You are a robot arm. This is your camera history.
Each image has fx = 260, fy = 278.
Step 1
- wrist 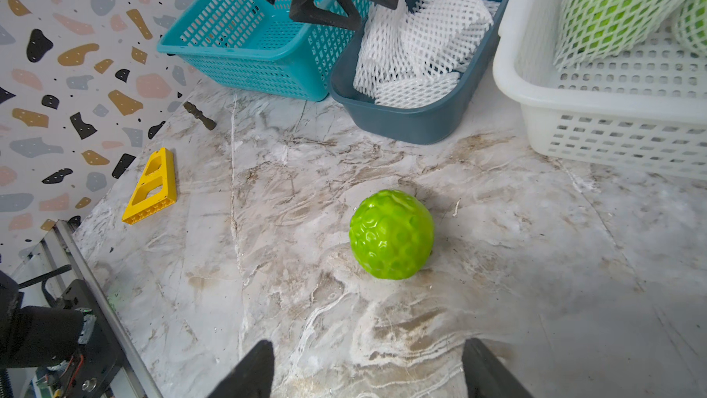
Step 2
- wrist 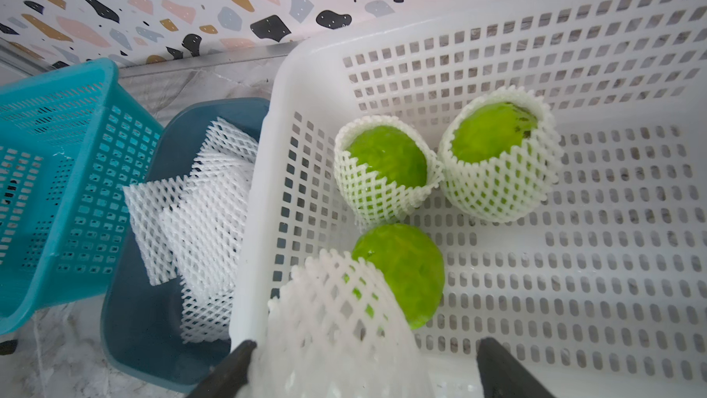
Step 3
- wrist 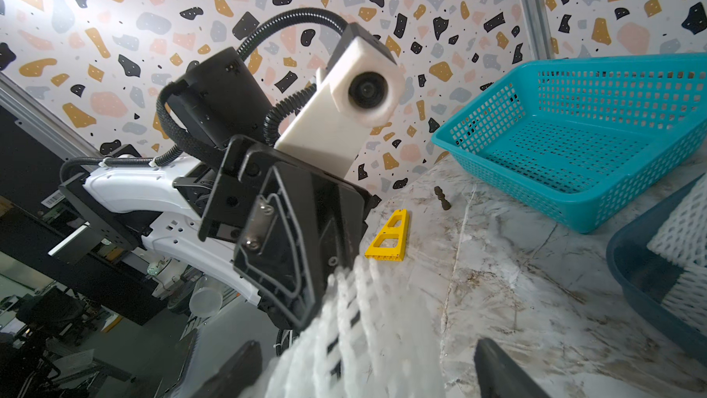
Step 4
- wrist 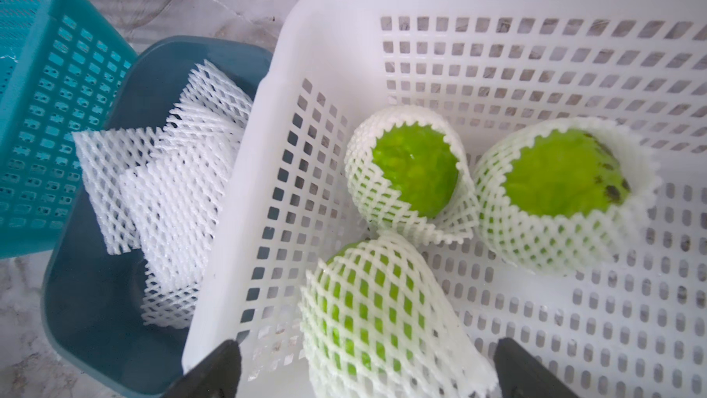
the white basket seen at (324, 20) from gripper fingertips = 6.1 in
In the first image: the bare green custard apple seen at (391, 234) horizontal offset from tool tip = right 0.6 in
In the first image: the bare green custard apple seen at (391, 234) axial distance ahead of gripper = 4.3 in
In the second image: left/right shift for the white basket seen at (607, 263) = right 6.9 in
